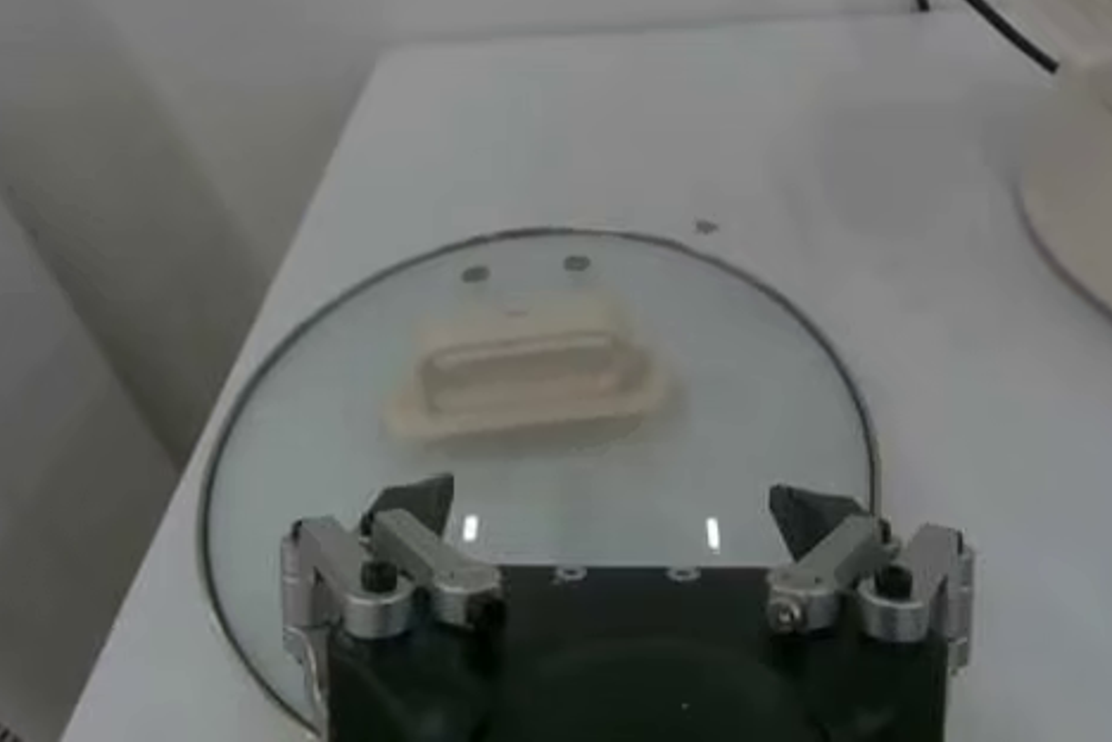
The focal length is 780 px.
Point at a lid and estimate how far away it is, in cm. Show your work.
Location: (607, 491)
Opposite edges: (199, 544), (821, 335)
Apparent size = sqrt((821 - 199)^2 + (544 - 335)^2) = 656 px
Real size: about 28.7 cm
Depth = focal length * real size / apparent size = 780 * 28.7 / 656 = 34.1 cm
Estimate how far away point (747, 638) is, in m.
0.144
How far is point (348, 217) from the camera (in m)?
0.477
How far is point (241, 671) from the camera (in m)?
0.273
